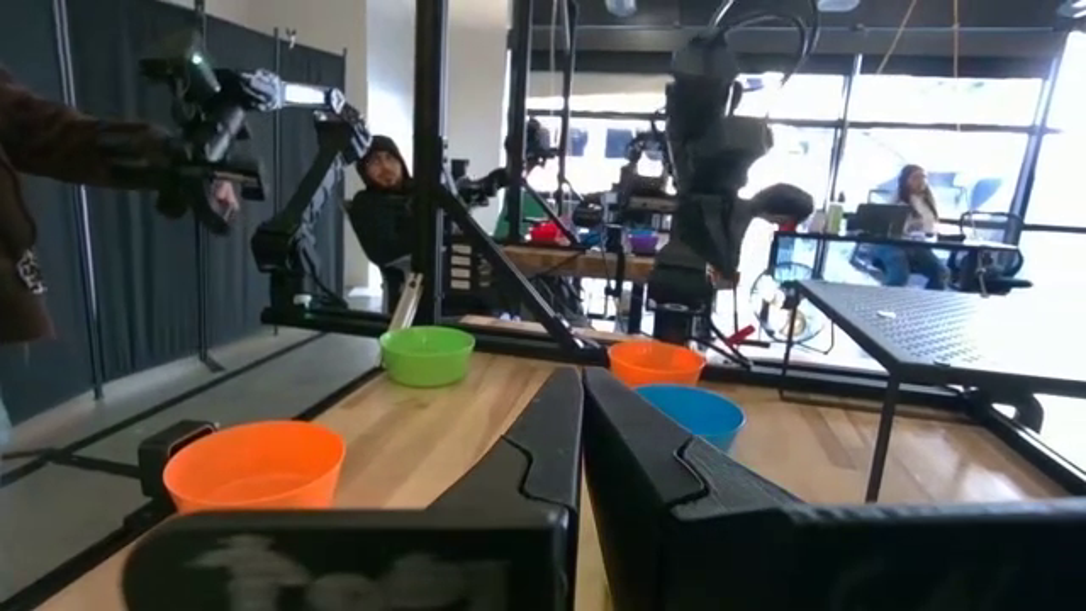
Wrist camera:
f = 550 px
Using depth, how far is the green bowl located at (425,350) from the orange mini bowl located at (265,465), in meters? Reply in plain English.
The estimated distance from the orange mini bowl located at (265,465) to the green bowl located at (425,350) is 0.31 m.

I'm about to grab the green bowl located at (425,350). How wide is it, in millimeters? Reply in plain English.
Measured across, the green bowl located at (425,350) comes to 106 mm.

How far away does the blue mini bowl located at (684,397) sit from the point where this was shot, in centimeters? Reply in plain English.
The blue mini bowl located at (684,397) sits 56 cm from the camera.

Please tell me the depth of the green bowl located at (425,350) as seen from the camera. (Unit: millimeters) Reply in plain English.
Measured from the camera, the green bowl located at (425,350) is 731 mm away.

